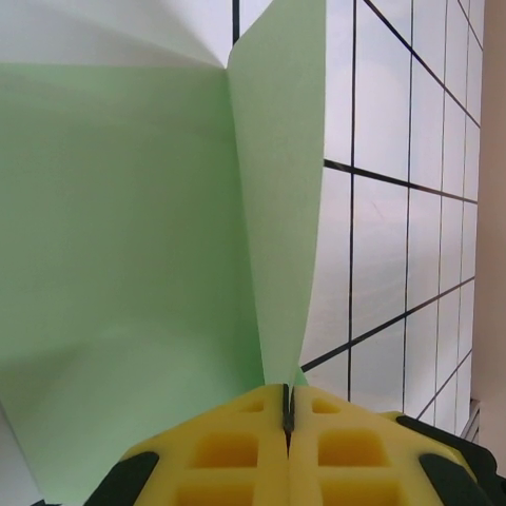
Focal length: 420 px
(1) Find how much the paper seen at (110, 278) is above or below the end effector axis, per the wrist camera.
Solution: up by 0.6 inches
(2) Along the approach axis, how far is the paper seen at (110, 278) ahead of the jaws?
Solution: ~1.2 inches
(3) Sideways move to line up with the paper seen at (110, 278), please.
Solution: left by 1.9 inches
